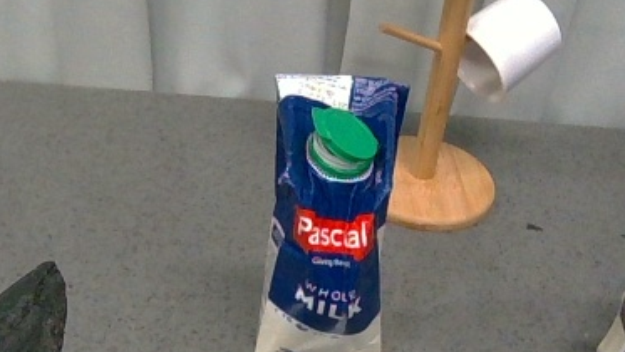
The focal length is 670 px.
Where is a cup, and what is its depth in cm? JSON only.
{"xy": [515, 34], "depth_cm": 52.0}
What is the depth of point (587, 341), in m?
0.47
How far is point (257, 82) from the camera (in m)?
0.71
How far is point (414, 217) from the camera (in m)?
0.56
